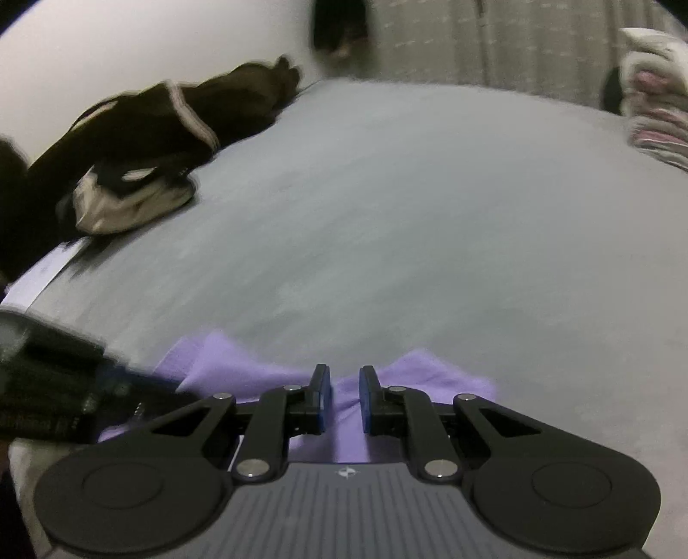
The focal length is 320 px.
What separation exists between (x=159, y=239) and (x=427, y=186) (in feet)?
1.07

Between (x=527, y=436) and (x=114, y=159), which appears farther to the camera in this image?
(x=114, y=159)

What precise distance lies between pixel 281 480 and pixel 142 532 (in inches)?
1.08

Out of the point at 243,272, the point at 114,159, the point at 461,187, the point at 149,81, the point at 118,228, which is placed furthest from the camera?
the point at 149,81

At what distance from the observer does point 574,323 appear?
0.16m

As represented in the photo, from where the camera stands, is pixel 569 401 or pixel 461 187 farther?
pixel 461 187

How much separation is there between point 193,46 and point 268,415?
2056 millimetres

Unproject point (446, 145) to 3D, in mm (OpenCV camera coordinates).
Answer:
(152, -232, 427)

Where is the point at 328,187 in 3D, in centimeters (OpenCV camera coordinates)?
(-2.0, -13.1, 35.9)

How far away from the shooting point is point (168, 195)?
0.41 m

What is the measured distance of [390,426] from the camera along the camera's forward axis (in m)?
0.10

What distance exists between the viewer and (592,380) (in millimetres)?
131

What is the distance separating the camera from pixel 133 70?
3.429ft

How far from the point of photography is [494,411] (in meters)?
0.08

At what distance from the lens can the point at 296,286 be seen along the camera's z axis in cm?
23.2

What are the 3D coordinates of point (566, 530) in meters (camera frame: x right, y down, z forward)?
(0.035, 0.036, 0.031)

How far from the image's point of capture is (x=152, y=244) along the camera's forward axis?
0.35 meters

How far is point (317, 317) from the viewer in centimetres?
20.4

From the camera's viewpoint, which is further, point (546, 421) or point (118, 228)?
point (118, 228)

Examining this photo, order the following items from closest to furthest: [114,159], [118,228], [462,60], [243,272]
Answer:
[243,272]
[118,228]
[114,159]
[462,60]

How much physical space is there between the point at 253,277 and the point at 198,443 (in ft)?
0.66

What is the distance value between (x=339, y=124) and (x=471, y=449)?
711 mm

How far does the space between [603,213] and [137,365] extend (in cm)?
44.1
